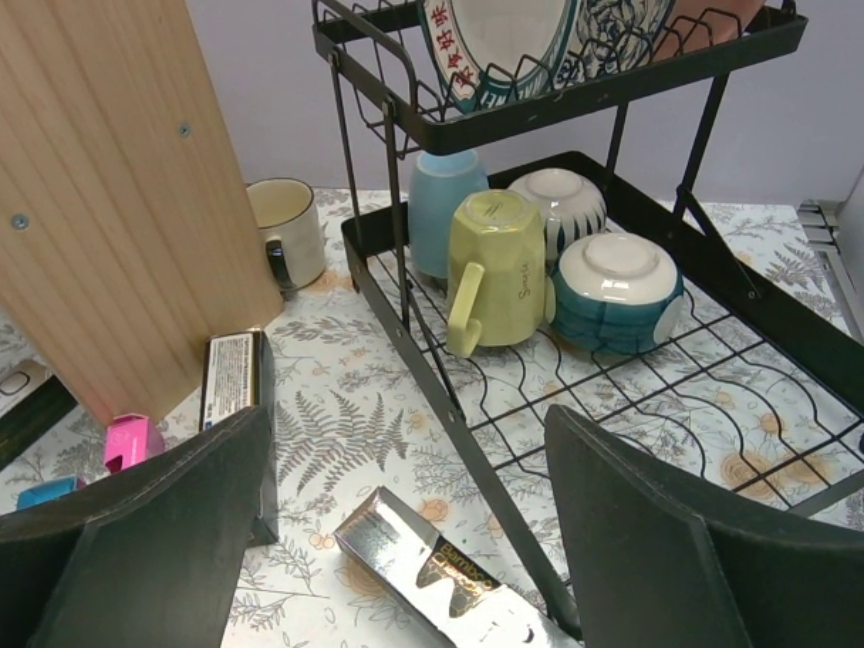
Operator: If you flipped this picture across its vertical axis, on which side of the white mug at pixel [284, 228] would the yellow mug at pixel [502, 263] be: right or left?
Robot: left
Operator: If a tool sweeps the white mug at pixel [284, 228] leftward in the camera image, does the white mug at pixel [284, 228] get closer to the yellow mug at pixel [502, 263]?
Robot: no
